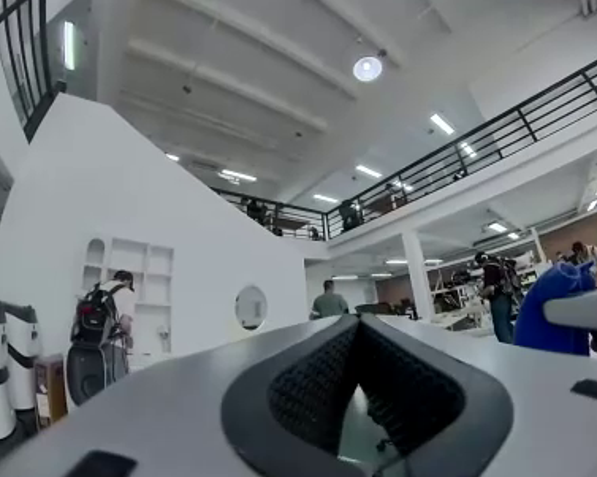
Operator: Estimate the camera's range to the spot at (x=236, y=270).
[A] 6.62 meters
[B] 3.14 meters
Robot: B
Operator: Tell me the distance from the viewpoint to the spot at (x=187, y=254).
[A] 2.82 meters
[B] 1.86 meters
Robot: A
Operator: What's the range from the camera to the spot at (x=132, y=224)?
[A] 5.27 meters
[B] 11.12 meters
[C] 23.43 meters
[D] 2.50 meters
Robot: D
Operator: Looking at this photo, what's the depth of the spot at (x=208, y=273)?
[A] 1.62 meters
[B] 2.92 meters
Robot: B
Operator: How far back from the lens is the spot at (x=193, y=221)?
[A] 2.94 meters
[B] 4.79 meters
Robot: A
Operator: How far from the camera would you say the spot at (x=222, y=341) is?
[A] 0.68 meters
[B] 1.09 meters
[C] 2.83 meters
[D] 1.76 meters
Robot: C
